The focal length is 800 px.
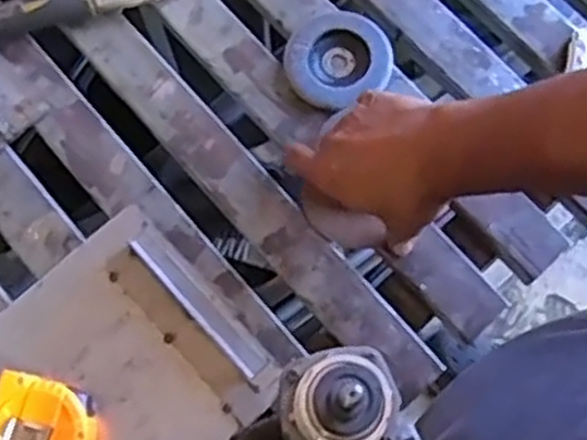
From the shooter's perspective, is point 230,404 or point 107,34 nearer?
point 230,404

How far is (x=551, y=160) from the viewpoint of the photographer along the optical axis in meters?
0.48

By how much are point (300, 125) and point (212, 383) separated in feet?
0.75

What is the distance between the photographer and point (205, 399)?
0.64 metres

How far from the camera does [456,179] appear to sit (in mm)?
530

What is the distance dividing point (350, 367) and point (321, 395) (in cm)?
1.7

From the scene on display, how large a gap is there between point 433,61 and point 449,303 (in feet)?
0.72

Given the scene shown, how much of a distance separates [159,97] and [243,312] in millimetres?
203

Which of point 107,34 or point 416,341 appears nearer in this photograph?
point 416,341

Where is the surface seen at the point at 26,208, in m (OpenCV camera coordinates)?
(-0.224, -0.010, 0.686)

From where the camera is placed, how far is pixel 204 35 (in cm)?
73.1

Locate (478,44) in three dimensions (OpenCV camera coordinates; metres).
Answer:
(0.169, -0.161, 0.719)

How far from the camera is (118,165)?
27.29 inches

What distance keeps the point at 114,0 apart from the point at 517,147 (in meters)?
0.40

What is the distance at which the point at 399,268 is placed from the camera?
26.59 inches

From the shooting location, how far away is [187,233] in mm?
682

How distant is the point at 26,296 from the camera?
0.67m

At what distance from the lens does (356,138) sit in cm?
58.0

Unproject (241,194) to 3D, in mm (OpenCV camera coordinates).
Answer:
(-44, -23, 688)

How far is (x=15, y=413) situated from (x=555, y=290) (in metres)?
1.15
